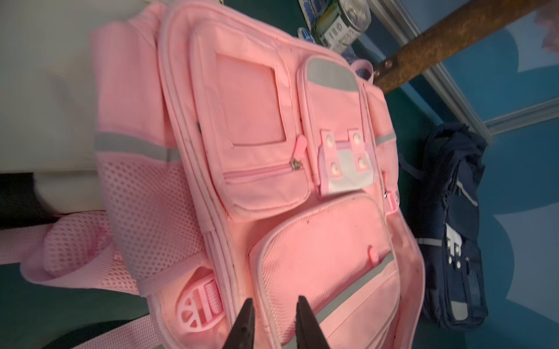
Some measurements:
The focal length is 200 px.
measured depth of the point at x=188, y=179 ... 13 cm
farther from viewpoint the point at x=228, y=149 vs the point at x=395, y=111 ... the point at x=395, y=111
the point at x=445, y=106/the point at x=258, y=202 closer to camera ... the point at x=258, y=202
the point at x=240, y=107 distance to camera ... 16 cm
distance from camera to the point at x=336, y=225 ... 20 cm
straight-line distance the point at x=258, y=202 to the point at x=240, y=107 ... 8 cm
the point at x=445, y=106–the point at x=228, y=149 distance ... 60 cm
